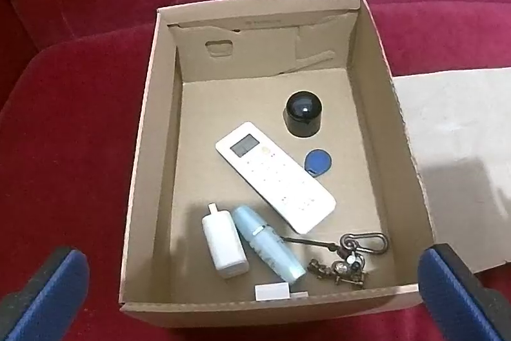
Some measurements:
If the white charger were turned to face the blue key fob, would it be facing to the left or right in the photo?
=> right
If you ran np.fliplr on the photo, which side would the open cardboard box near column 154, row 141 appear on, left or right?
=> right
